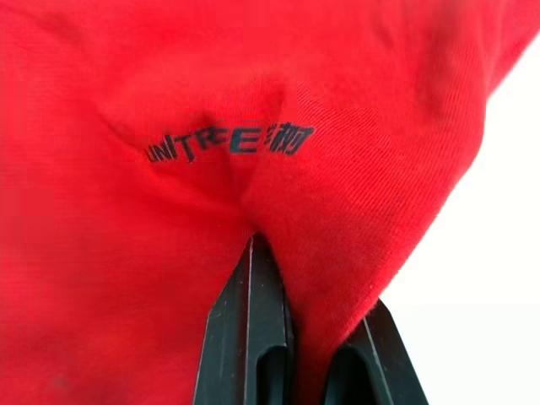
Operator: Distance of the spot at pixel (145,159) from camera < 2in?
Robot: No.
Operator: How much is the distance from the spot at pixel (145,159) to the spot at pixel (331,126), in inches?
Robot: ~2.2in.
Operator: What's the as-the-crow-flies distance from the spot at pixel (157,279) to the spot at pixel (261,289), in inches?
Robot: ~1.9in.
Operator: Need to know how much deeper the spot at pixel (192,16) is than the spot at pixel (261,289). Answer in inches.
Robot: ~1.0in.
